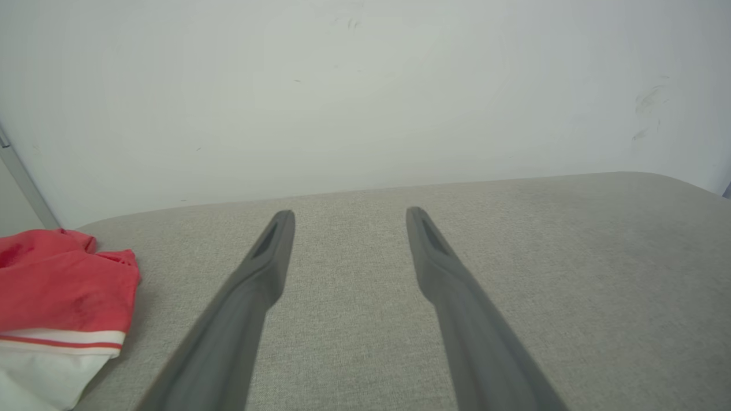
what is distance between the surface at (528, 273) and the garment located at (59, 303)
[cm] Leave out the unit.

39.3

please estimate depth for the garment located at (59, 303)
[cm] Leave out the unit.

19.3

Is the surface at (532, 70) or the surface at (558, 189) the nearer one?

surface at (558, 189)

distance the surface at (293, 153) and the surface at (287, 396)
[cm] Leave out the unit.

46.6

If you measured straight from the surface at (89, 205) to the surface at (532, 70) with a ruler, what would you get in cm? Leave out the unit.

97.0

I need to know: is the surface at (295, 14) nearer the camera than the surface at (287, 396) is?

no

